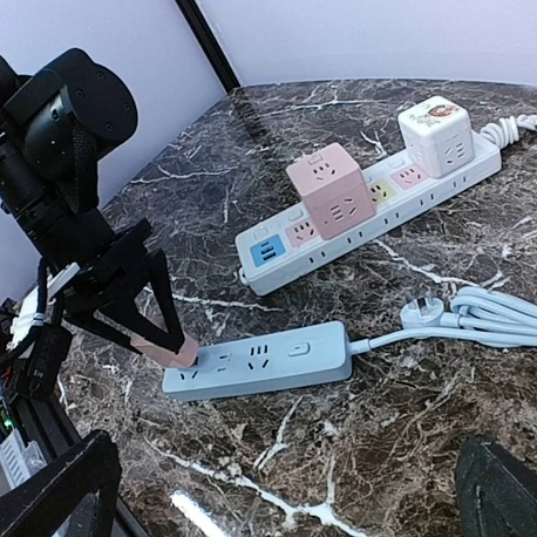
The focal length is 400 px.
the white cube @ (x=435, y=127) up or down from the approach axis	up
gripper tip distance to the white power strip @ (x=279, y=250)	12 inches
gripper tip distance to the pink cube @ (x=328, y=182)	11 inches
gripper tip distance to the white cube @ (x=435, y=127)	13 inches
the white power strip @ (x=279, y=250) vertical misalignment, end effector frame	down 3 inches
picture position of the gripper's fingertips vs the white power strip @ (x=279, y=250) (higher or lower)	lower
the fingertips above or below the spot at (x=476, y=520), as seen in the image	above
